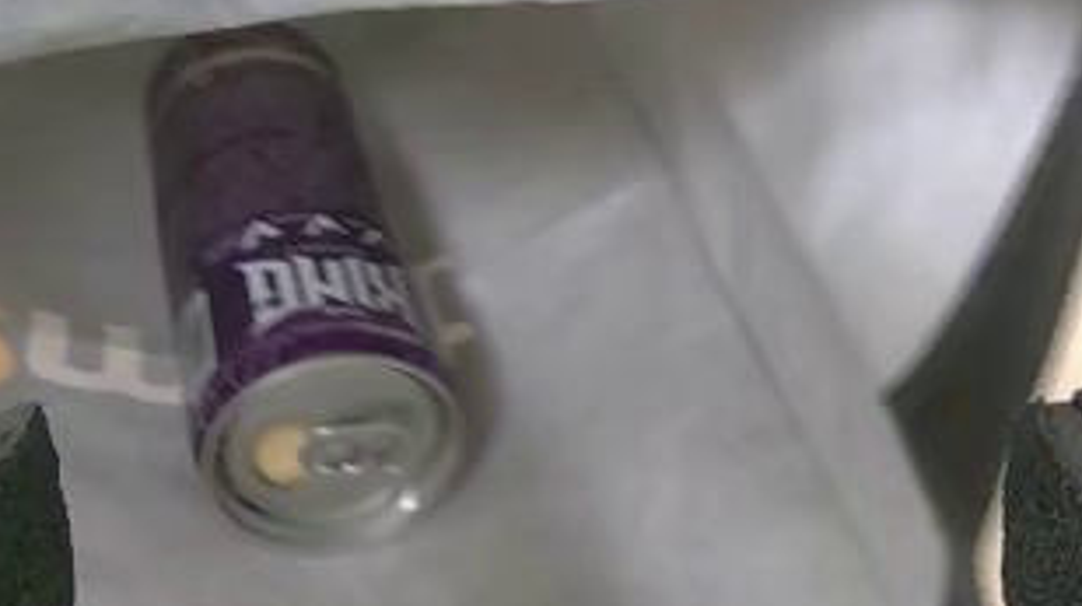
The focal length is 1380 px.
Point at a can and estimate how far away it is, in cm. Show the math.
Location: (327, 418)
Endpoints: (177, 324), (396, 251)
Size in pixels = sqrt((396 - 177)**2 + (324 - 251)**2) = 231 px
Physical size ~ 5.1 cm
Depth = focal length * physical size / size in pixels = 1380 * 5.1 / 231 = 30.5 cm
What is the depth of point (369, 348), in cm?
29.0
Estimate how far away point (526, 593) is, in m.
0.28
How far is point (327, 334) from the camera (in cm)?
29.1
